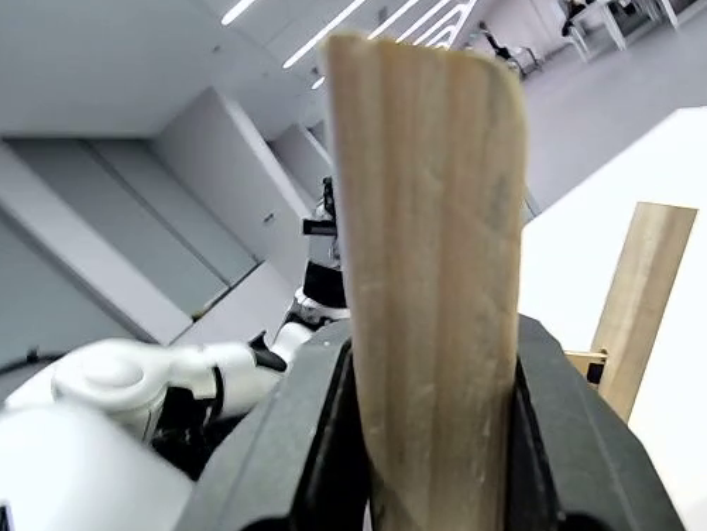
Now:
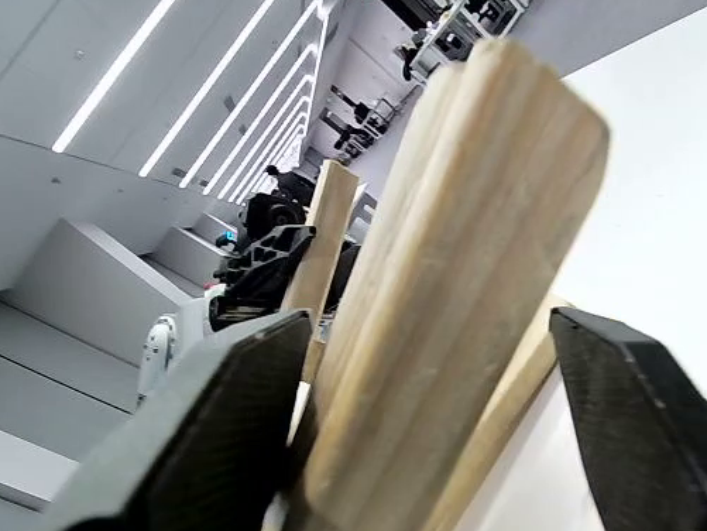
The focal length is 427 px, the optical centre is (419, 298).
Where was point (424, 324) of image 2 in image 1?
moved
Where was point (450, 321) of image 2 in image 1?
moved
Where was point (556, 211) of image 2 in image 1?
moved
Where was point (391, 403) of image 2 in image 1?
moved
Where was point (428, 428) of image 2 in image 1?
moved
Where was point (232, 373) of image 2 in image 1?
on the gripper
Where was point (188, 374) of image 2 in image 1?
on the gripper
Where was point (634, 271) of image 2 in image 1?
out of view
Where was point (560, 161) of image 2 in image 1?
moved
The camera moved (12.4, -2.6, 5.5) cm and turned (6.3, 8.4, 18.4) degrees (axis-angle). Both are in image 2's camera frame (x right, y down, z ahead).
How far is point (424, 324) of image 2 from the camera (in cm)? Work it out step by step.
Match in image 1: it moved, so can't triangulate
Estimated depth ≈ 6.8 cm
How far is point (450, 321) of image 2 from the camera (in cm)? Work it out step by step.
Match in image 1: it moved, so can't triangulate
Estimated depth ≈ 6.9 cm
